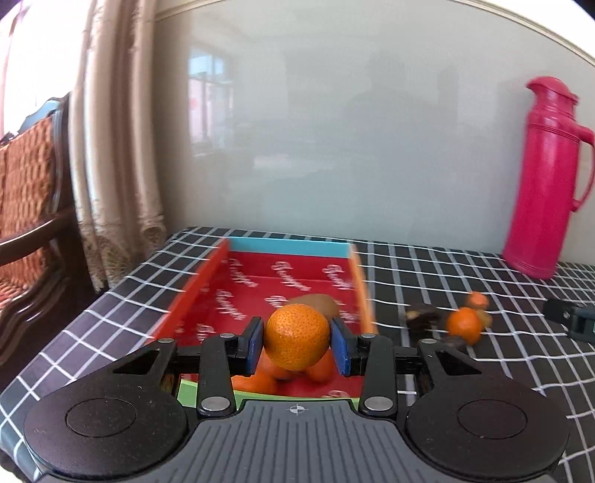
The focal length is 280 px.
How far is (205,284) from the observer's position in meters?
0.294

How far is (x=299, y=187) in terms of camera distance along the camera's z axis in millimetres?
543

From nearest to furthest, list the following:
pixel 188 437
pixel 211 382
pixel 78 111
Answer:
pixel 188 437, pixel 211 382, pixel 78 111

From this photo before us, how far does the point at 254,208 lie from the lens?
0.580 m

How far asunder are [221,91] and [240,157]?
153 millimetres

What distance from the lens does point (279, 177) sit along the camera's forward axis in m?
0.543

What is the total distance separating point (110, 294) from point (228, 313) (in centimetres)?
18.6

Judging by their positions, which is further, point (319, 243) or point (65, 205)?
point (65, 205)

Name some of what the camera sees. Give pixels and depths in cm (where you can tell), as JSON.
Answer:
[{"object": "red box", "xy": [208, 279], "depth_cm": 30.3}, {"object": "kiwi", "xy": [316, 303]}, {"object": "curtain", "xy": [112, 149], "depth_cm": 46.0}, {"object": "wooden chair", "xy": [30, 208]}]

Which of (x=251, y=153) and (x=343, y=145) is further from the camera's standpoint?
(x=251, y=153)

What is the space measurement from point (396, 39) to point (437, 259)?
1.394 feet

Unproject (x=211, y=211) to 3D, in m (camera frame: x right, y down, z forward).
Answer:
(-0.194, -0.102, 0.603)

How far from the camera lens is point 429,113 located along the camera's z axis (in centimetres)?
43.0

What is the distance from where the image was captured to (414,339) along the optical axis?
27.4cm

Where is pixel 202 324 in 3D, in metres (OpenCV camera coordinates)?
(-0.102, 0.074, 0.281)

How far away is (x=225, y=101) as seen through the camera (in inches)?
19.61

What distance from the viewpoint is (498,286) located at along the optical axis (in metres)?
0.365

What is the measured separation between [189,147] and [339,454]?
0.631 m
